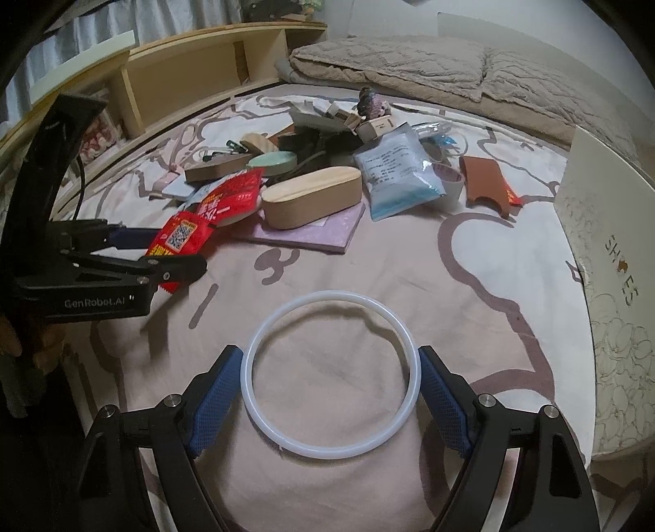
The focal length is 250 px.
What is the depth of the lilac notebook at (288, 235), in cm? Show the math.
True size ~ 8.9 cm
Edges: (241, 242), (356, 227)
Size in pixels = sqrt((356 - 241)**2 + (242 - 227)**2) = 116 px
Distance from the camera = focal length * true size / size in pixels = 250 * 8.9 / 116 = 19.2 cm
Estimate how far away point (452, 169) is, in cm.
20.2
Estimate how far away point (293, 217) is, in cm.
18.0
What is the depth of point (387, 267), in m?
0.161
